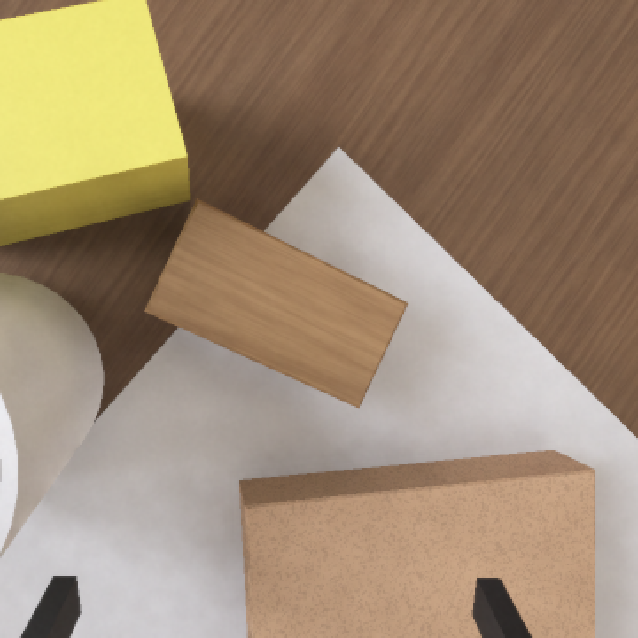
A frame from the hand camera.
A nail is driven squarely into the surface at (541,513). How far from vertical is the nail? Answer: 0 deg
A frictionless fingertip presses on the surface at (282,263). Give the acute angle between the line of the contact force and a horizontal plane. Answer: 90 deg
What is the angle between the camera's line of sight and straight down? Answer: 13 deg
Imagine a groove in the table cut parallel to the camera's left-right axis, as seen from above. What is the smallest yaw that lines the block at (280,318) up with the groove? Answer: 26 deg
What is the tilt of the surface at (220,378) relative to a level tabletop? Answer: 0 deg
